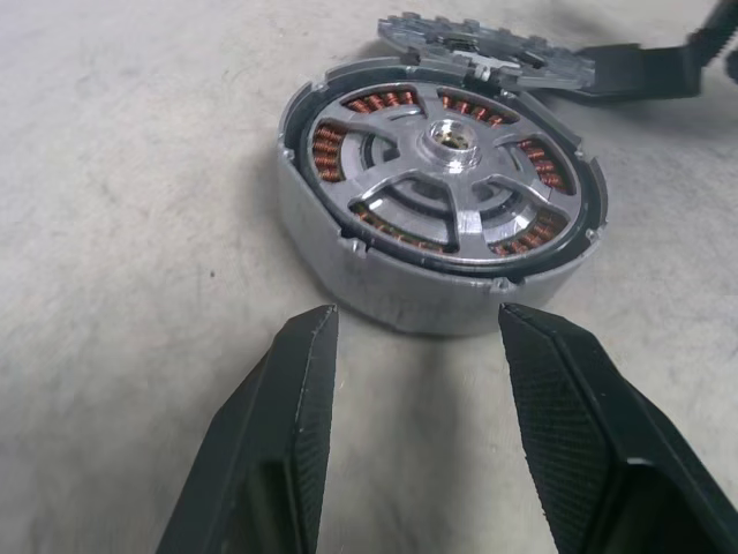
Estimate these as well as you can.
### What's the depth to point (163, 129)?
Approx. 13.6 centimetres

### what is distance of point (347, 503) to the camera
Approx. 8.1 centimetres

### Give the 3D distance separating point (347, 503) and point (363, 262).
Approx. 4.5 centimetres

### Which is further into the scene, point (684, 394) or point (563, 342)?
Point (684, 394)

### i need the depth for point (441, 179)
Approx. 10.6 centimetres

